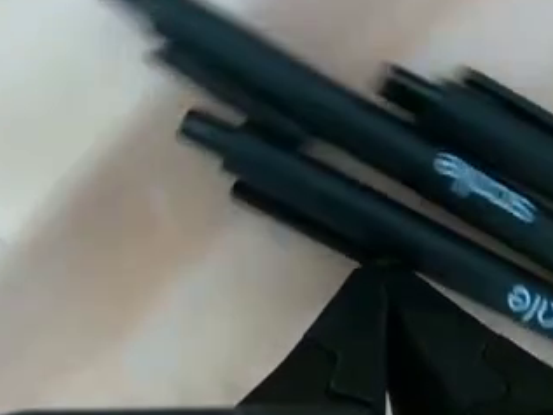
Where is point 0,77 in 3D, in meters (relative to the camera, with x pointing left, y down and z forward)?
(0.049, -0.023, 0.103)

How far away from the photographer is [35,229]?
0.11 m

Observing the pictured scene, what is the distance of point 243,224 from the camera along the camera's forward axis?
101mm

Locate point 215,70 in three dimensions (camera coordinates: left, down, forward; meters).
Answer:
(0.010, -0.023, 0.095)

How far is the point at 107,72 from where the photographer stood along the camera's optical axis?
0.326 feet

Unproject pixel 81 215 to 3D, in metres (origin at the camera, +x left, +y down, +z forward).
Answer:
(0.035, 0.001, 0.105)

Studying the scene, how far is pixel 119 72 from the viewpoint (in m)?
0.10

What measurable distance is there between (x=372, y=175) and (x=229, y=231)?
27 mm

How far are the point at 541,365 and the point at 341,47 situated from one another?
0.186 feet

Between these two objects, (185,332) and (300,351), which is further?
(185,332)

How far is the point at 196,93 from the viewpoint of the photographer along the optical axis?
0.324 ft

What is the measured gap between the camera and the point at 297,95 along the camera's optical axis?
0.09 metres

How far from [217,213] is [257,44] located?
0.099 ft

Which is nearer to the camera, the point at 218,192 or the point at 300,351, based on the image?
the point at 300,351

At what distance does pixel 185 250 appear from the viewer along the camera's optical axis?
104 millimetres

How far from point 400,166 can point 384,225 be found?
0.01 meters

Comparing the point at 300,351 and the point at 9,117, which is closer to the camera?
the point at 300,351

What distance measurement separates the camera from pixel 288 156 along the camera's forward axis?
96 millimetres

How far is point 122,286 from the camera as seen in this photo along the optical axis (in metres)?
0.11
